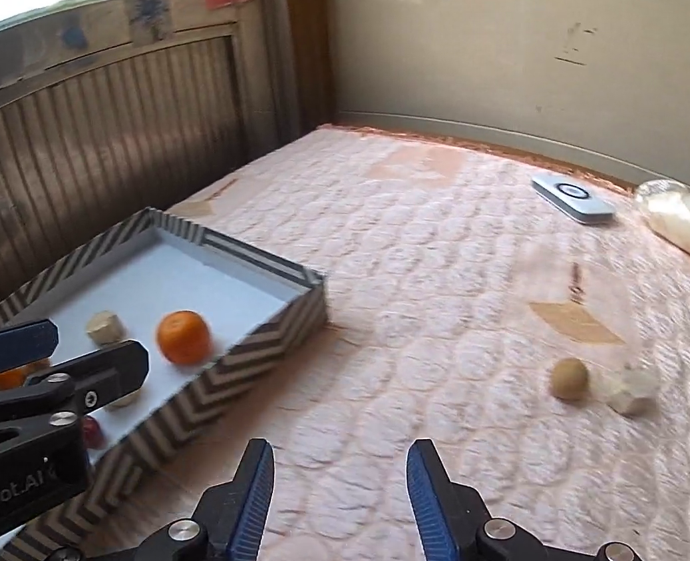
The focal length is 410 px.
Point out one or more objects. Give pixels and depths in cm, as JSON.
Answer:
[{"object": "tan round fruit", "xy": [570, 378], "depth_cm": 19.7}, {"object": "white remote", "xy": [573, 196], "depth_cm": 39.4}, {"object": "pale chunk", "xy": [631, 393], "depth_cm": 18.4}]

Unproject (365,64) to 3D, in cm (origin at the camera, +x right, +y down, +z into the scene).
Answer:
(4.4, -44.3, 75.7)

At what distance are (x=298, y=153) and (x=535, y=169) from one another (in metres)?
0.325

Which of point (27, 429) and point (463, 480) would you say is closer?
point (27, 429)

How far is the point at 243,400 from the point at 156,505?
0.249 feet

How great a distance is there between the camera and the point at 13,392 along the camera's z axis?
8.0 centimetres

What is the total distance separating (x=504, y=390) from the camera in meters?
0.213

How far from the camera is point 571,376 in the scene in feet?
0.647

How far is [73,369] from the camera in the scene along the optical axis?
104mm

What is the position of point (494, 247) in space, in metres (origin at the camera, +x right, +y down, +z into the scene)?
(0.128, -0.031, 0.338)

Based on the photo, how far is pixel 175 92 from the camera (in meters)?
0.536

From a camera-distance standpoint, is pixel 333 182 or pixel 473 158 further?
pixel 473 158

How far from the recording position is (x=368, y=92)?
2.587 feet

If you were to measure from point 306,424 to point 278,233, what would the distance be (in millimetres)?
208

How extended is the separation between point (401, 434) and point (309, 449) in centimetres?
4.7

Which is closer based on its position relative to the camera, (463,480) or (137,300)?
(463,480)

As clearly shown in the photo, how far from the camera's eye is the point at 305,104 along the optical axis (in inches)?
30.13

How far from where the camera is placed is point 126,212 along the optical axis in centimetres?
51.6
